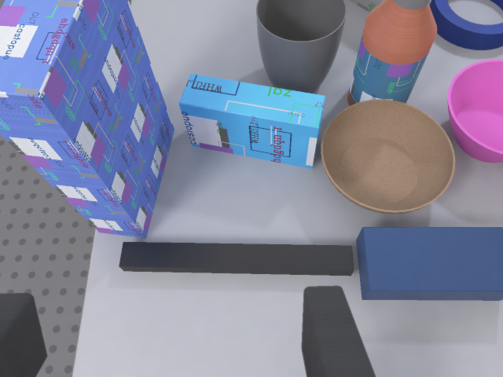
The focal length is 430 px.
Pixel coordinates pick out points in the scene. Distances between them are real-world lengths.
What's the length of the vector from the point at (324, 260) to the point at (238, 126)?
About 0.142 m.

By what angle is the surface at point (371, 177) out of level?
About 0 deg.

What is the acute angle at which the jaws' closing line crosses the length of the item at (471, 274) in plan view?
About 2 deg.

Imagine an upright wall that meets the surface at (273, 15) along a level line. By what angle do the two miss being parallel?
About 4 deg.

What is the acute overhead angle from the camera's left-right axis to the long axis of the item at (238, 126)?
About 14 deg.

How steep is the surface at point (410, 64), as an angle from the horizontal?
About 90 deg.

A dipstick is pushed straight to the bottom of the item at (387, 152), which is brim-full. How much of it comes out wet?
About 0.032 m.

